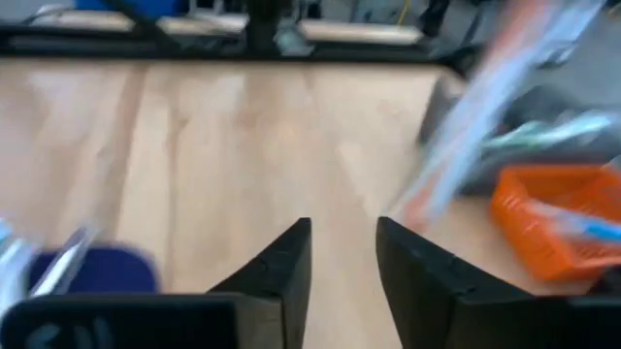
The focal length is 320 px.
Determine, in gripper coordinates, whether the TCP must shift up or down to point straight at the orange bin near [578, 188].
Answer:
Down
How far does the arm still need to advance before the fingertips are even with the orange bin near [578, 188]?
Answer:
24.2 centimeters
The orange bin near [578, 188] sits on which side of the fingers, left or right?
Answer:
Right
